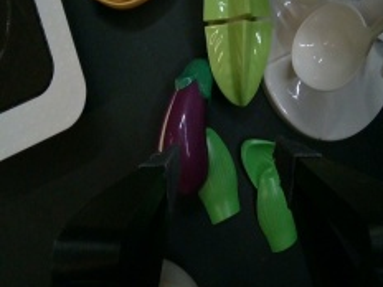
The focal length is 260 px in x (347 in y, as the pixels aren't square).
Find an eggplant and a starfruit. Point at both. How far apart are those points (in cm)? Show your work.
Eggplant: pixel (185, 134), depth ≈ 17.8 cm
Starfruit: pixel (236, 27), depth ≈ 17.6 cm
Difference in the image plane ≈ 6.5 cm
Depth difference = 17.8 - 17.6 = 0.2 cm
Straight-line distance = √(difference in the image plane² + depth difference²) = √(6.5² + 0.2²) = 6.5 cm
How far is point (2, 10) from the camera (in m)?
0.16
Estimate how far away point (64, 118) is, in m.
0.16
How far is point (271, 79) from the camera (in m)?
0.21
